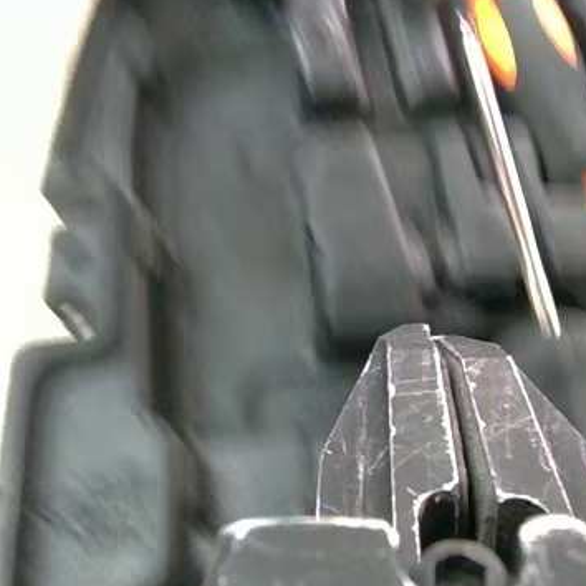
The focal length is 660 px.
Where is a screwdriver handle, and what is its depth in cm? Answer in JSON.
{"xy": [537, 67], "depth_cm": 17.0}
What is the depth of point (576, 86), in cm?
16.6
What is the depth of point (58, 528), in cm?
10.0
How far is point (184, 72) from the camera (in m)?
0.180
